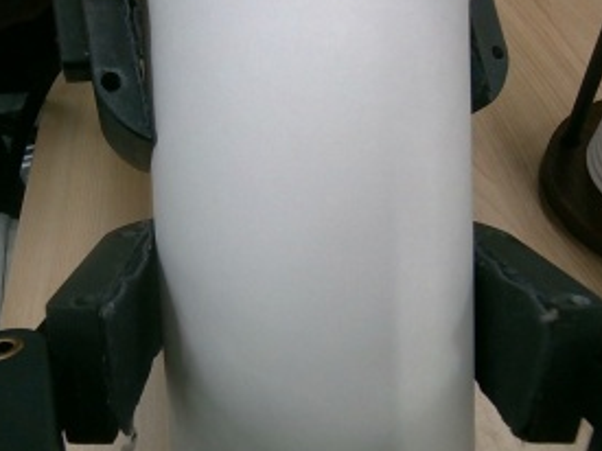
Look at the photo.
1. Camera distance of the spot at pixel <346, 5>? Tell me briefly.
67 mm, roughly.
2. Distance of the cup at <309, 217> from the lens? Tell me briefly.
Roughly 69 mm.
3. Which is closer: the spot at pixel <3, 311>, the spot at pixel <128, 241>? Answer in a sentence.
That would be the spot at pixel <128, 241>.
